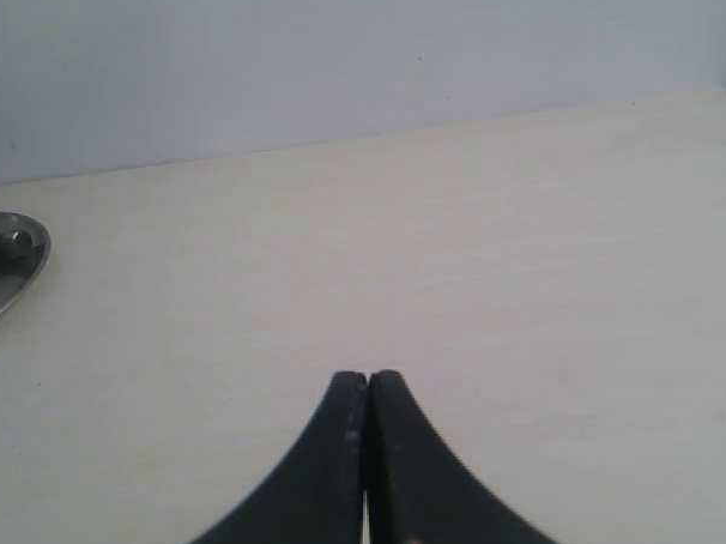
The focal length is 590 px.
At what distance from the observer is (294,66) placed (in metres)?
0.65

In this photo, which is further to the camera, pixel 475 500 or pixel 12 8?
pixel 12 8

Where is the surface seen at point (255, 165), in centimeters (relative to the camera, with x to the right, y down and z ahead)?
(-12.2, -12.1, 66.8)

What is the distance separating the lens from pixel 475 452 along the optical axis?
1.089 ft

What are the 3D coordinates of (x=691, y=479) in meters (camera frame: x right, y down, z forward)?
(0.167, 0.105, 0.307)

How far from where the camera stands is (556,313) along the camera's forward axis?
0.41m

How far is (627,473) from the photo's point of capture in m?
0.31

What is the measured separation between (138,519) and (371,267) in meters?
0.24

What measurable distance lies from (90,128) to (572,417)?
0.61 meters

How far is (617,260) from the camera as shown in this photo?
0.46 meters

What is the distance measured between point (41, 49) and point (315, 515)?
2.303 feet

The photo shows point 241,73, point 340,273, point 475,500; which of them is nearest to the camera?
point 475,500

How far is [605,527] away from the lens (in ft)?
0.96

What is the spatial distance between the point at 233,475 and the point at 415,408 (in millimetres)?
267

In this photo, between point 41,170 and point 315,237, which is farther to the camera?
point 41,170

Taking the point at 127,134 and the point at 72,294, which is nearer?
the point at 72,294

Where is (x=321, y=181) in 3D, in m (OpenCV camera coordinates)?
(-0.043, -0.095, 0.617)

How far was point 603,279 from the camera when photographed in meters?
0.44

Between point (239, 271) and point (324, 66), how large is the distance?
0.28 metres

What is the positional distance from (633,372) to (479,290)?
11.9cm

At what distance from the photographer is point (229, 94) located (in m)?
0.66

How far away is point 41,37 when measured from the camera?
0.62 m

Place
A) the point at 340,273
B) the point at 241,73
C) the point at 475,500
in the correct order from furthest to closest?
the point at 241,73
the point at 340,273
the point at 475,500
